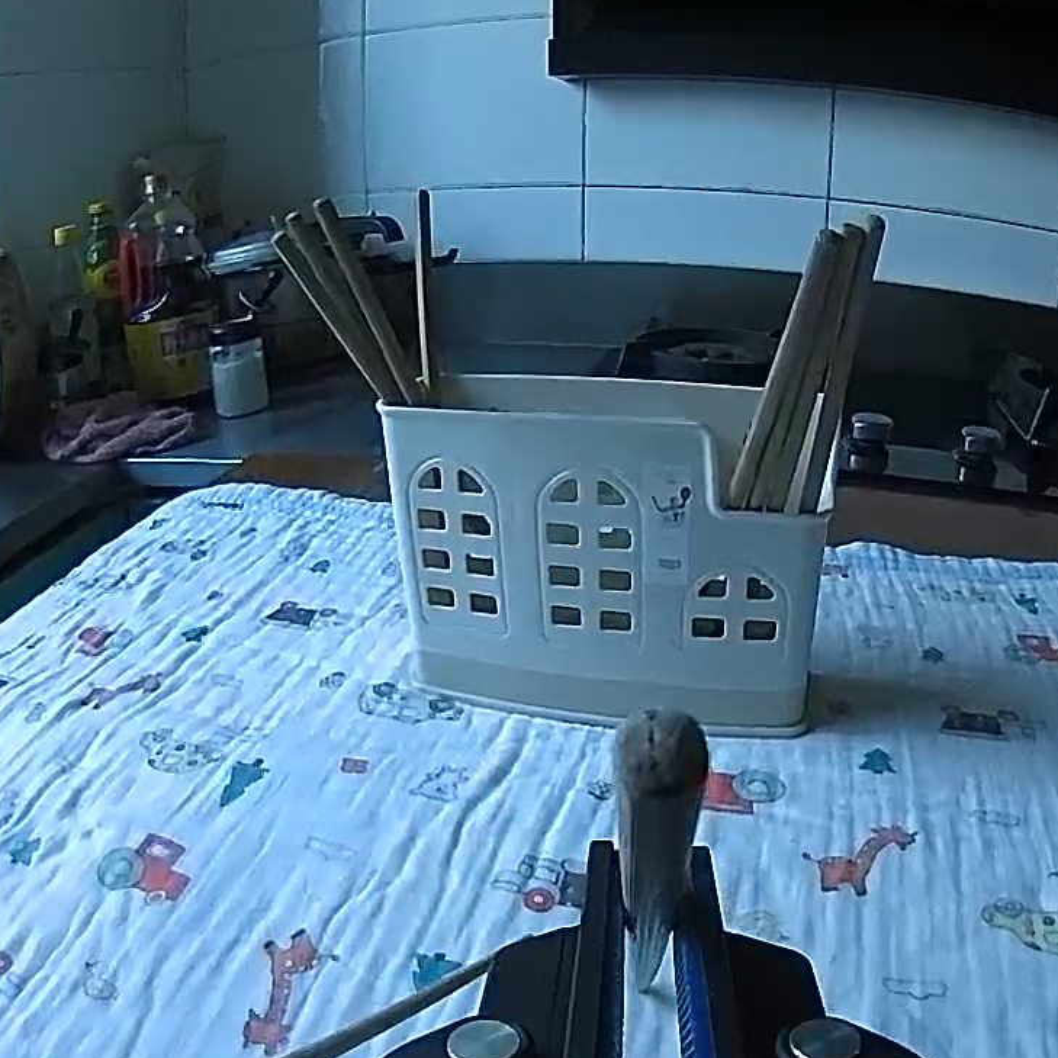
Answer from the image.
Question: the white plastic utensil caddy at <578, 573> how wide
Give it in cm. Number only.
Answer: 18.5

Question: Depth to the white plastic utensil caddy at <578, 573>, please. Give it in cm. Number only.
Answer: 37.7

